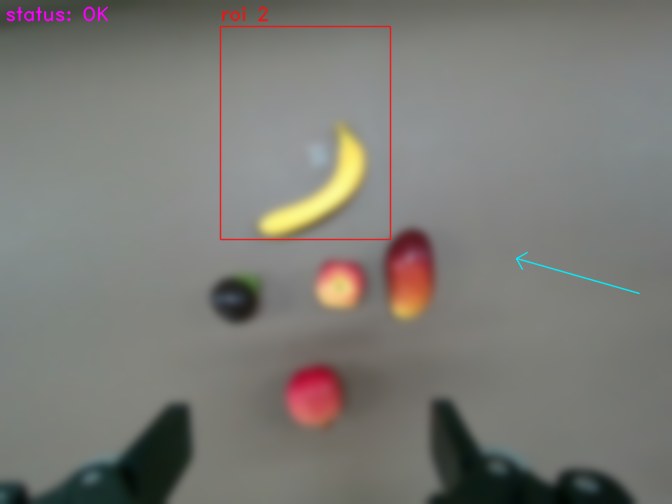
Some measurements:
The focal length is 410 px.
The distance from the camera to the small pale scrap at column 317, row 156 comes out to 57.8 cm.
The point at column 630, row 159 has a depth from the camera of 57.4 cm.
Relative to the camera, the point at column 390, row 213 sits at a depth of 58.3 cm.
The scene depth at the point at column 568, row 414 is 60.1 cm.
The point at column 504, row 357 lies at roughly 59.5 cm from the camera.
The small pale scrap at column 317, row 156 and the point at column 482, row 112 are 24.1 cm apart.
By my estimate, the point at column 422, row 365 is 59.7 cm from the camera.
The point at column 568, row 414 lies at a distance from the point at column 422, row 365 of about 23.1 cm.
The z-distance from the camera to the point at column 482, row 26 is 56.3 cm.
